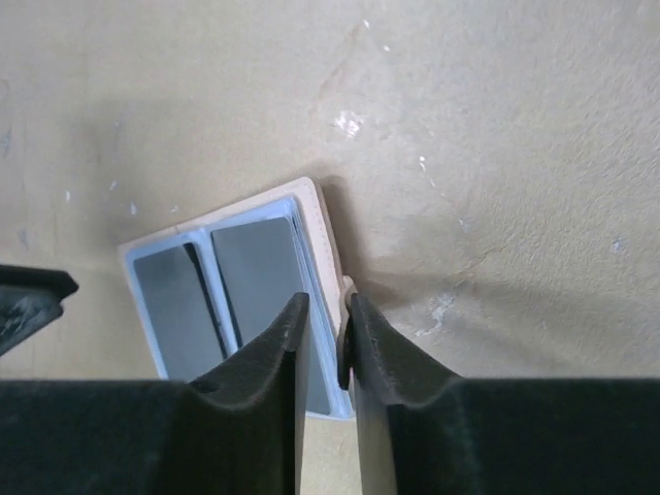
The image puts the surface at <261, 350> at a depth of 95 mm.
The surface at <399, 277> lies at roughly 174 mm from the camera.
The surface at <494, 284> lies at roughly 154 mm from the camera.
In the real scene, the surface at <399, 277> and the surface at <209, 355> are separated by 116 mm, point to point.
